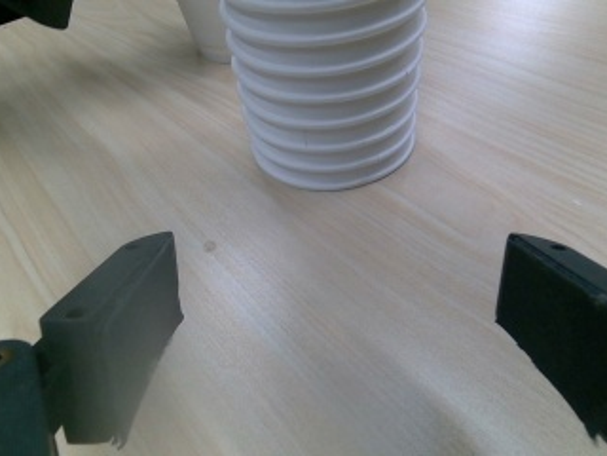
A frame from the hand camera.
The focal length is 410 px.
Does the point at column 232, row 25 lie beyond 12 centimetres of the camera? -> Yes
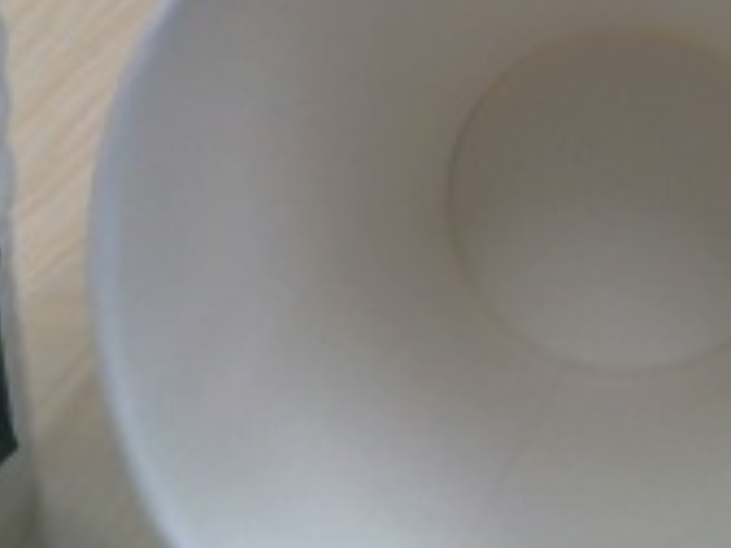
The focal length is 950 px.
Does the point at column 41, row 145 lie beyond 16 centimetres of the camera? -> Yes
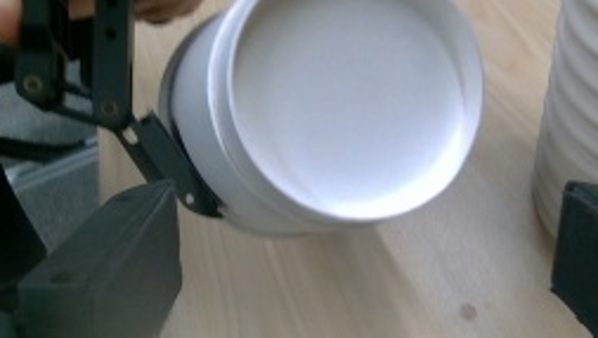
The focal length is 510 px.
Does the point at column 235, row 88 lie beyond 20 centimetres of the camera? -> No
